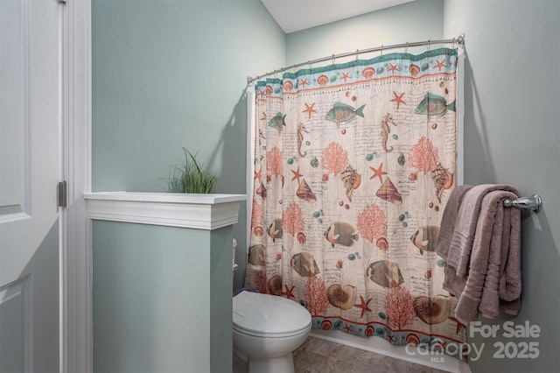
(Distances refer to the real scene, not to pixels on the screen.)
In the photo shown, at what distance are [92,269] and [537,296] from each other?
4.98ft

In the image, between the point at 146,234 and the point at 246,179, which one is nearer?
the point at 146,234

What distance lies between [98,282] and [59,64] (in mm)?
815

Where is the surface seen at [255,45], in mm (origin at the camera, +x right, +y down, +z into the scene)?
(-213, -1207, 2238)

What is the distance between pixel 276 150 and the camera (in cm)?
200

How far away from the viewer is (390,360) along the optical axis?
1.72 meters

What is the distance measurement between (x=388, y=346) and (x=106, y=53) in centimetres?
229

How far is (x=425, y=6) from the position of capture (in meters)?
2.29

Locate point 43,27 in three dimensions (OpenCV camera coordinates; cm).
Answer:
(-81, -54, 90)

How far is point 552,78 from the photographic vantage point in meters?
0.72

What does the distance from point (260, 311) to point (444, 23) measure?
2.65 meters

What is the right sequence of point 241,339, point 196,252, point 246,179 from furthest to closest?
1. point 246,179
2. point 241,339
3. point 196,252

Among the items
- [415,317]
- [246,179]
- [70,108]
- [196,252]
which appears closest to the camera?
[196,252]

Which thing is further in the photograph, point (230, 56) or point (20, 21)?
point (230, 56)

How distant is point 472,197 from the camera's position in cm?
102

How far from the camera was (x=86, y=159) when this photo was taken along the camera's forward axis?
3.32 feet

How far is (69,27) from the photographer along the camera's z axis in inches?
37.8

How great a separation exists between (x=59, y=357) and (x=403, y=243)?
1.77m

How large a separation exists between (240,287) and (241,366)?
59cm

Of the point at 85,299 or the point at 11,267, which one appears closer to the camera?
the point at 11,267

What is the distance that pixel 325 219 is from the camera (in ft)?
6.03

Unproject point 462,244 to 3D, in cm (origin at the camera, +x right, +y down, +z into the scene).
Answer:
(70, 22, 101)

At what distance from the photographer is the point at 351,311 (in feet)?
5.92
